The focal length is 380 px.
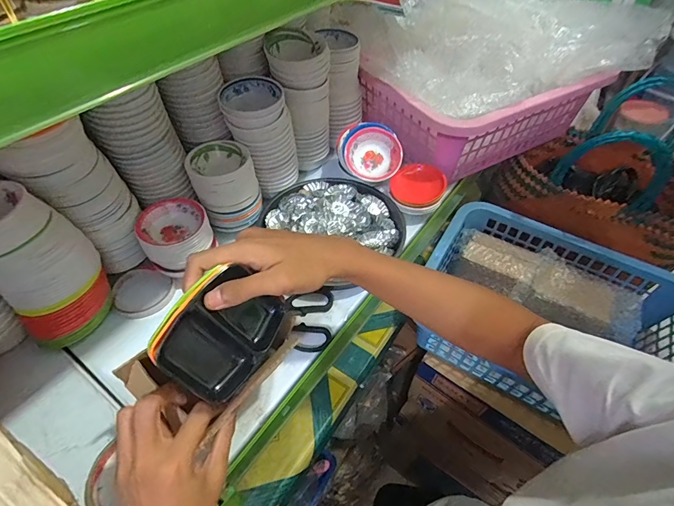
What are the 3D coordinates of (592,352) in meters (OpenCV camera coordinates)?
(0.215, 0.084, 0.318)

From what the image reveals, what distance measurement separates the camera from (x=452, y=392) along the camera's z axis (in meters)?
0.695

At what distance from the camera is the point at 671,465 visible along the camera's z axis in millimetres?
238

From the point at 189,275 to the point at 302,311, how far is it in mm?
207

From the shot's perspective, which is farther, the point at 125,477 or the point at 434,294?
the point at 434,294

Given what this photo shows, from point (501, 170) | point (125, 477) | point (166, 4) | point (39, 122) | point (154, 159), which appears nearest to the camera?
point (39, 122)

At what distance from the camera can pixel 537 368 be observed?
1.158 ft

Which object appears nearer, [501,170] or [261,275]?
[261,275]

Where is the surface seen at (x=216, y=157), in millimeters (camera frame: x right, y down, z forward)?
(-173, -137, 543)

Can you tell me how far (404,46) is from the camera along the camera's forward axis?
0.654 meters

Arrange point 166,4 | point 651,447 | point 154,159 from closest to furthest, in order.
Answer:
1. point 166,4
2. point 651,447
3. point 154,159

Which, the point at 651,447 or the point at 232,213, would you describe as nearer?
the point at 651,447

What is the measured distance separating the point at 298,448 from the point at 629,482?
38.0 cm

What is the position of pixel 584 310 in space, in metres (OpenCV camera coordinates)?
(0.426, 0.098, 0.648)

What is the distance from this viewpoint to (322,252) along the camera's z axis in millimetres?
347

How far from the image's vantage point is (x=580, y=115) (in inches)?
37.58

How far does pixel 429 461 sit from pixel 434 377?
1.737 feet

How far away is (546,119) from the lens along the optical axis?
667 mm

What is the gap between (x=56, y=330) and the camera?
1.513 ft

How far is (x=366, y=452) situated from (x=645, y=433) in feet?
2.825

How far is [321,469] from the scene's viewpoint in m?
0.781

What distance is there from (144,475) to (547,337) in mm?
359

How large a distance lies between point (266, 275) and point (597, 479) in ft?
0.980
